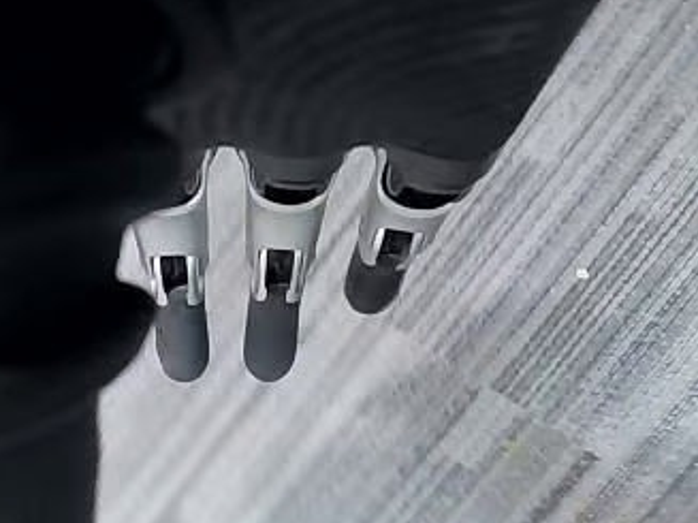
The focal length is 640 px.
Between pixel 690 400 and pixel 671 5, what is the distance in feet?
1.06

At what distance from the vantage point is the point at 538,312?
55.6cm

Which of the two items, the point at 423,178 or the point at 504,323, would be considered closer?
the point at 423,178

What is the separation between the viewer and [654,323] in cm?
53.4

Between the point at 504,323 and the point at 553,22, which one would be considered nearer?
the point at 553,22

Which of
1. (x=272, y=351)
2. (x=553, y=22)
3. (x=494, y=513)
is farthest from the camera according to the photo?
(x=494, y=513)

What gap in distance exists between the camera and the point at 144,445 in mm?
609

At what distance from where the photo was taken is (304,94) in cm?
7.5

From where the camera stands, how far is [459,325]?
0.57m

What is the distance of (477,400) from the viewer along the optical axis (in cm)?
54.4

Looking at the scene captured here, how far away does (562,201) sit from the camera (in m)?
0.58

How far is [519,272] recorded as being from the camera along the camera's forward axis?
57.2 centimetres

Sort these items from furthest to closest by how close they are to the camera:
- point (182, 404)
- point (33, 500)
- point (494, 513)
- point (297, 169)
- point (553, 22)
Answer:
point (182, 404)
point (494, 513)
point (297, 169)
point (553, 22)
point (33, 500)

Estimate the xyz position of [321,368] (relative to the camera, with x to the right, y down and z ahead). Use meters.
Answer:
(-0.025, 0.097, 0.587)

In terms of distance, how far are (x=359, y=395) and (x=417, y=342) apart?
0.07 meters

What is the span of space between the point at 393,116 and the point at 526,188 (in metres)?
0.53

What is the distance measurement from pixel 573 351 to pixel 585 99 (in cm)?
21.4

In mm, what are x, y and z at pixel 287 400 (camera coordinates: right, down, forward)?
(-56, 127, 584)

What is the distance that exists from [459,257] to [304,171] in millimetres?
483

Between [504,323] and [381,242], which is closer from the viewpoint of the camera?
[381,242]

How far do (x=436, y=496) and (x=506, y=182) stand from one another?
0.896ft

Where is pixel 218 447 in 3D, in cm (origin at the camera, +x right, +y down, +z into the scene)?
(-12.2, 17.6, 58.6)

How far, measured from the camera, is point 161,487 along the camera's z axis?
588 mm
